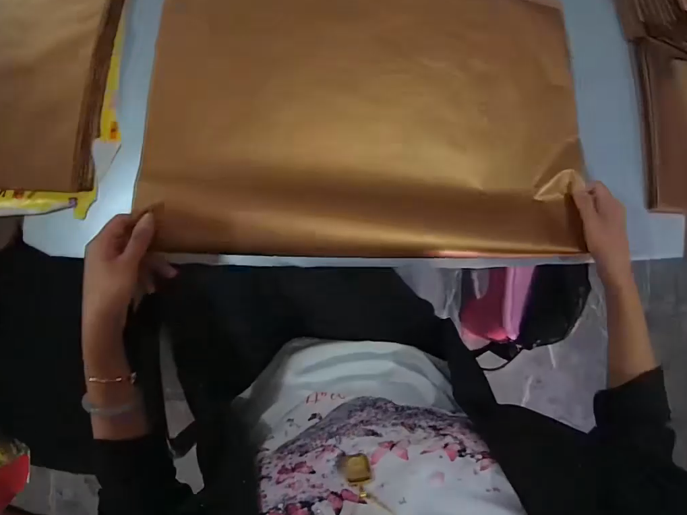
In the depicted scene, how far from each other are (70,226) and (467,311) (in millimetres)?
875

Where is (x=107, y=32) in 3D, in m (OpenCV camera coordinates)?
(-0.268, -0.249, 0.360)

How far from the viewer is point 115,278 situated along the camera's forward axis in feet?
1.110

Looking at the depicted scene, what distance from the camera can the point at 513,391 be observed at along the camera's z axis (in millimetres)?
1031

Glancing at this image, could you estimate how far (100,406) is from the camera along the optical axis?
33.0cm

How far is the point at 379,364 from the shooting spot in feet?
1.458

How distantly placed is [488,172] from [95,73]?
1.482 feet

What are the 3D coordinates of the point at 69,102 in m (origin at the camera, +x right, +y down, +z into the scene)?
(-0.301, -0.163, 0.356)

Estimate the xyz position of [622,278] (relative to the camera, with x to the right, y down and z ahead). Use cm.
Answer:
(31.2, 3.2, 38.6)

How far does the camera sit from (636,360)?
0.376m

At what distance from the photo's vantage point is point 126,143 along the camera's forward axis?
1.225 feet

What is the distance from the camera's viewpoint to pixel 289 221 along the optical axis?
390 millimetres

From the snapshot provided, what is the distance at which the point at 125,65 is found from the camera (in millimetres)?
369

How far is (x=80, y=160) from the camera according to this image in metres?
0.366
